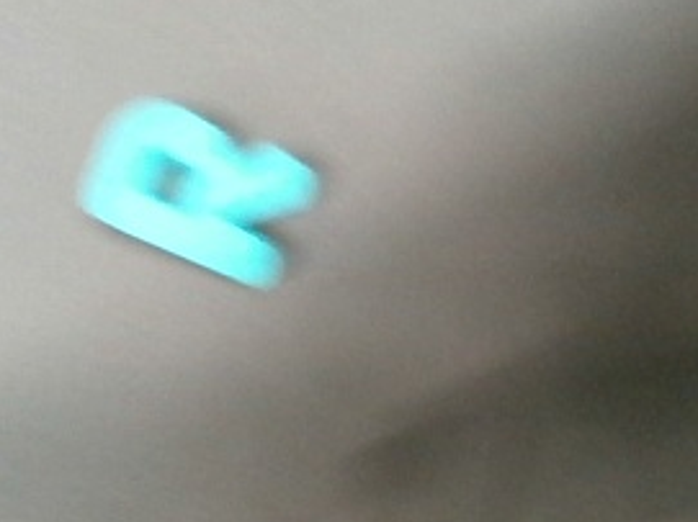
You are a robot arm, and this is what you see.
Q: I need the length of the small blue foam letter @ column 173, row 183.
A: 3.6cm
